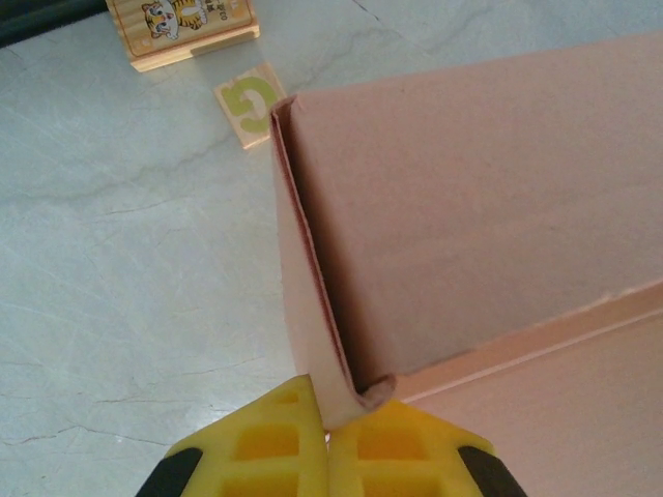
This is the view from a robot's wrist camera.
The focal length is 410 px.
(1) Tell me the distance from the camera to the tan wooden tiger-picture block at pixel column 186, row 26. Answer in metres. Tell me briefly.
Solution: About 0.179 m.
(2) Tell me the distance from the camera to the point at column 271, row 289. Answer in metres. Tell me briefly.
Solution: About 0.214 m.
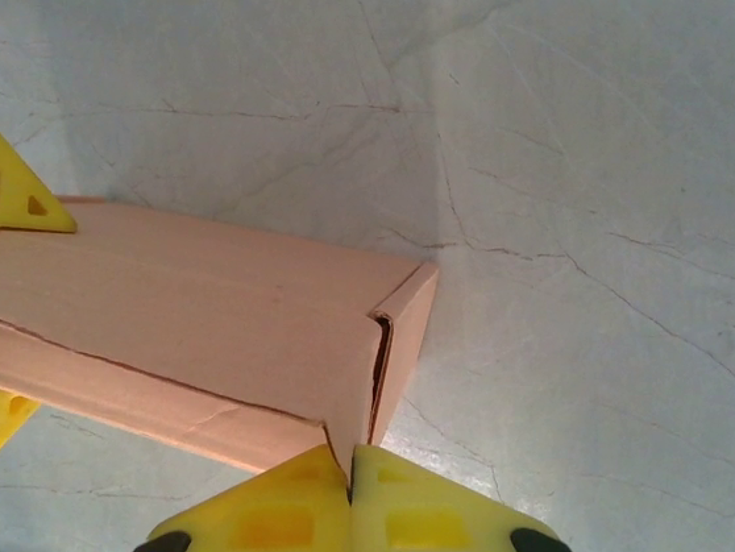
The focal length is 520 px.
(3) Tell me the distance from the camera to the paper box at pixel column 177, row 320. Answer in metres. Tell me briefly.
Solution: About 0.102 m.
(4) Tell me the distance from the camera to the point at column 262, row 171. Answer in metres. Tell me briefly.
Solution: About 0.212 m.
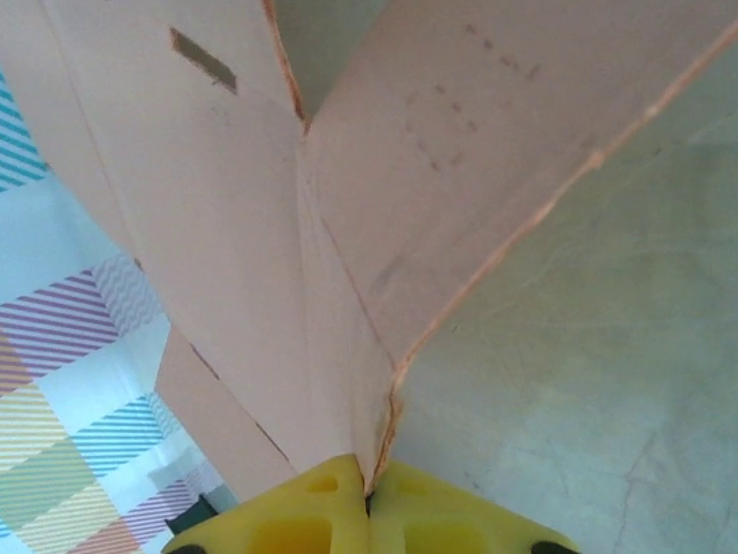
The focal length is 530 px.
(5) Tell me the distance from the camera to the point at column 114, row 483. Answer in metres. Tell me briefly.
Solution: About 0.590 m.
(6) Tell me the distance from the camera to the point at column 66, row 250. Answer in metres. Tell me briefly.
Solution: About 0.417 m.
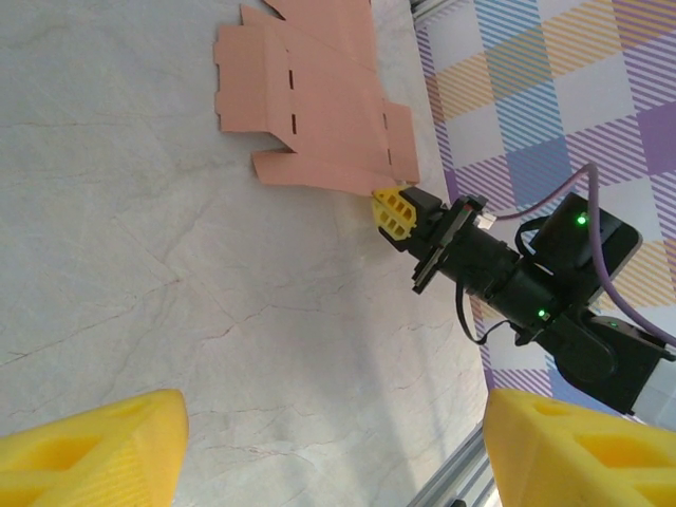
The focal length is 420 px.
(7) Tell me the distance from the camera to the paper box at pixel column 318, row 112. Answer in metres. Tell me briefly.
Solution: About 0.416 m.
(8) Tell me the distance from the camera to the point at column 380, row 206. Answer in metres. Tell me briefly.
Solution: About 0.422 m.
